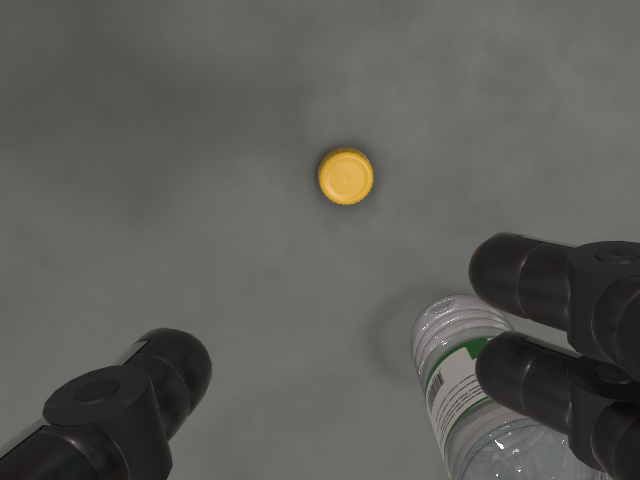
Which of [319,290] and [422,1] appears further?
[319,290]

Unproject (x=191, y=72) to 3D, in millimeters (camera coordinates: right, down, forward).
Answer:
(-70, -92, 322)

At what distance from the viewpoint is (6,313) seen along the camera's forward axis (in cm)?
36.6

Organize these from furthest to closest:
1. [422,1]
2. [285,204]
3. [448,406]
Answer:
[285,204] > [422,1] > [448,406]

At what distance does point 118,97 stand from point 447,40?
18.3 centimetres

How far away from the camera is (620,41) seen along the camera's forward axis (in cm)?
32.0

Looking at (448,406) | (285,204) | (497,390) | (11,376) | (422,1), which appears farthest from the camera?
(11,376)

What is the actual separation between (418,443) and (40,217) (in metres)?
0.28

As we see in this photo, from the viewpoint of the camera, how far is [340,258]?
357 mm

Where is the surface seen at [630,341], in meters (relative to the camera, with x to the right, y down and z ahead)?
(0.046, 0.015, 0.086)

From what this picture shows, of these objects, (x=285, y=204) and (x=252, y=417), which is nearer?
(x=285, y=204)

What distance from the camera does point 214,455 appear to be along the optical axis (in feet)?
1.32

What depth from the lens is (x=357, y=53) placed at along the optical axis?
320 mm

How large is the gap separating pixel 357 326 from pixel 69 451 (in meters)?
0.29

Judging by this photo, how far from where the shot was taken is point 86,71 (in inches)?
12.63

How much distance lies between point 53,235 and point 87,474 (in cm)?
29.1

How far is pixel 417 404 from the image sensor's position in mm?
391

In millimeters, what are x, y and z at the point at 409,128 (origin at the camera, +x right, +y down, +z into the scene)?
(51, -63, 333)

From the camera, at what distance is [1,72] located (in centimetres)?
32.0

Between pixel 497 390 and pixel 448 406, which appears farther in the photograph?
pixel 448 406

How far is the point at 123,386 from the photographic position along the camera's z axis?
103 mm

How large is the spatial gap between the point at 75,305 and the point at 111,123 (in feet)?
0.38

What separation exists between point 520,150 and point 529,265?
0.25 metres
